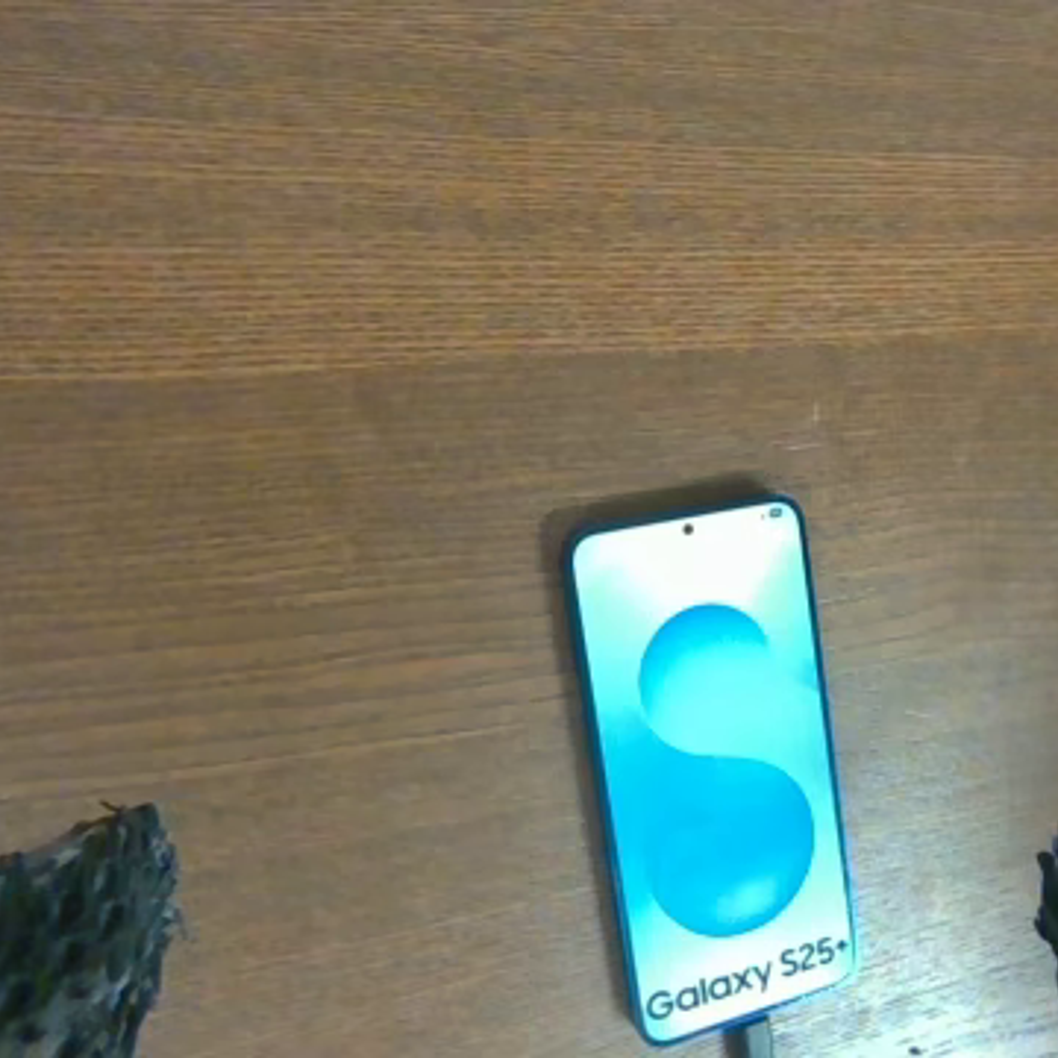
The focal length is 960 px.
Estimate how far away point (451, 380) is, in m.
0.268
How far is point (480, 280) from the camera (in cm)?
27.0
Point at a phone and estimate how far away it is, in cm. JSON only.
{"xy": [686, 583], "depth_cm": 28.3}
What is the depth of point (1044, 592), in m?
0.336
